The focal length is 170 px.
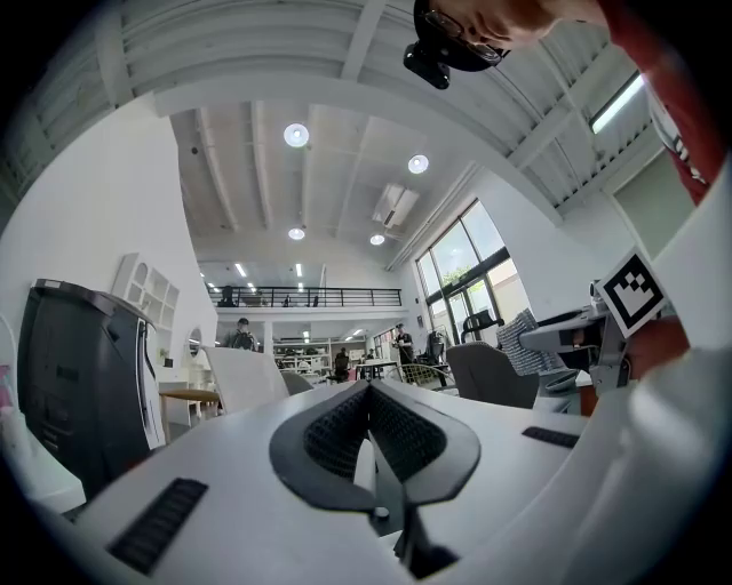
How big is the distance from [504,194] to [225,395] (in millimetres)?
4622

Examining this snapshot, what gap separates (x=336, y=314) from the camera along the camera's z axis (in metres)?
5.380

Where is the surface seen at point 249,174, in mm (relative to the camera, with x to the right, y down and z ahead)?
(-2995, -3177, 3447)

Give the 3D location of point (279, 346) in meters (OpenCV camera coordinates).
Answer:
(-2.622, 1.557, 4.877)

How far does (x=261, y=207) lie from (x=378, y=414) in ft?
19.812

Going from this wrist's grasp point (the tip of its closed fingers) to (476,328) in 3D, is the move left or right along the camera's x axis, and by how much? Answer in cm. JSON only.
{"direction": "right", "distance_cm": 104.2}

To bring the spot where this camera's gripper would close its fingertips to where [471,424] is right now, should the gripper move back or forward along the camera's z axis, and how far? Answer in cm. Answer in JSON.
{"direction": "back", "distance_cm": 5.6}

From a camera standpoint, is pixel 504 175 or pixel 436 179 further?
pixel 436 179

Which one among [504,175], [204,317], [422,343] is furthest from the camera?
[422,343]

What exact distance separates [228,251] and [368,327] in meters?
5.425

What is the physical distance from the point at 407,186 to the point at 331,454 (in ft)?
17.372

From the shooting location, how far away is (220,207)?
3.926 meters

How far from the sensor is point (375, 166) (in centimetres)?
370.4

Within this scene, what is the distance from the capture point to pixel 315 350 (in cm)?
511.0

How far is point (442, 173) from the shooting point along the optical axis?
3770mm

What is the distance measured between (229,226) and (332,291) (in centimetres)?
416.1

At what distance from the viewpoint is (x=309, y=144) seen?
10.106ft

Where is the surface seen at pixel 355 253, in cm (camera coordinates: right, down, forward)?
(-37.4, -158.2, 621.6)

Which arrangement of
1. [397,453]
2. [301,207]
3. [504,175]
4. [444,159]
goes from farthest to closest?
[301,207] > [444,159] > [504,175] > [397,453]

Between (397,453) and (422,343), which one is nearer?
(397,453)

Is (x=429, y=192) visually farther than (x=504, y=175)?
Yes

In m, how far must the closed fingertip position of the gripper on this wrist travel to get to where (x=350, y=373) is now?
4.968

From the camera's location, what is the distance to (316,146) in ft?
10.521

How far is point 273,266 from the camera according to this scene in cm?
529.3

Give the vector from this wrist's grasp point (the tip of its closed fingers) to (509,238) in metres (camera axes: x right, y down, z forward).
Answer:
(2.862, -1.211, 2.656)

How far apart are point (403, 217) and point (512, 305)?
12.331 ft

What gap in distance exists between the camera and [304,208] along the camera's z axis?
4605 millimetres
